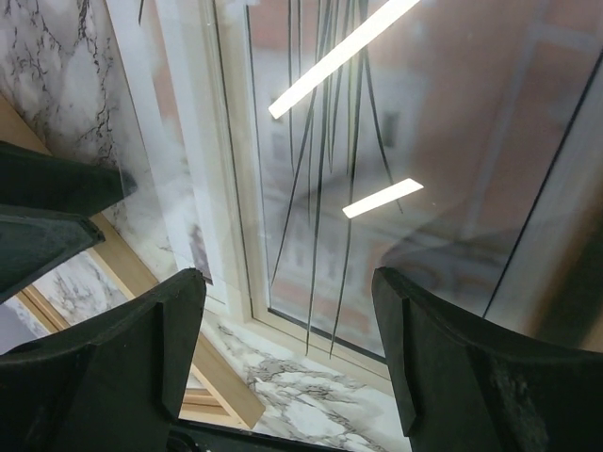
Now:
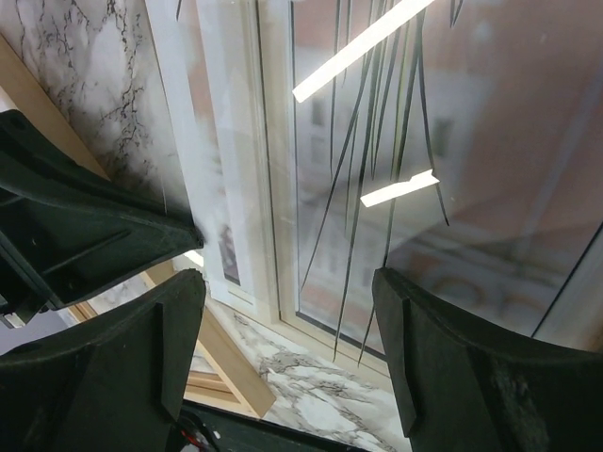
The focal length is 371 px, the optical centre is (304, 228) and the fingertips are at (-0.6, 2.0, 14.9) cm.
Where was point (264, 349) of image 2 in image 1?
[250, 358]
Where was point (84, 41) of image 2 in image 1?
[57, 65]
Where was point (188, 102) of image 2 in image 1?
[155, 107]
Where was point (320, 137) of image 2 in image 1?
[280, 134]
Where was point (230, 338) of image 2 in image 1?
[216, 350]
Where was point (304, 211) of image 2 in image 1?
[270, 206]
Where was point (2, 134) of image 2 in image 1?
out of view
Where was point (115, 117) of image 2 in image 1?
[91, 137]
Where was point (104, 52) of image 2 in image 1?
[77, 75]
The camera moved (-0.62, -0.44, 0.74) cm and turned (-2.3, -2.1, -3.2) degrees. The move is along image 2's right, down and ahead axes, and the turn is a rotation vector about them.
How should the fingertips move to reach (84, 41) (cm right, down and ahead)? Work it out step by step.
Match in image 1: (57, 65)
Lens distortion: small
With the camera's turn undone = (57, 65) rotated by (2.3, 2.1, 3.2) degrees = (81, 38)
Disparity in x = 81 − 84 = -3 px, too small to triangulate
Depth by eye ≈ 18.8 cm
Right of the camera ≈ -11.3 cm
Down from the camera ≈ -9.6 cm
Offset = (right, down, depth) − fingertips = (-11.3, -9.6, 18.8) − (-0.6, 2.0, 14.9) = (-10.7, -11.6, 3.9) cm
Between the fingers? no
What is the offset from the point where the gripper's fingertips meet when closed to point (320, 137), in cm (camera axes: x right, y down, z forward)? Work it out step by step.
Match in image 1: (280, 134)
Lens distortion: too large to triangulate
Depth by eye ≈ 13.3 cm
Right of the camera = (x − centre x) × depth / focal length = (320 − 304) × 13.3 / 371 = 0.6 cm
Down from the camera = (y − centre y) × depth / focal length = (137 − 228) × 13.3 / 371 = -3.3 cm
Offset = (right, down, depth) − fingertips = (0.6, -3.3, 13.3) − (-0.6, 2.0, 14.9) = (1.2, -5.3, -1.6) cm
Between the fingers? no
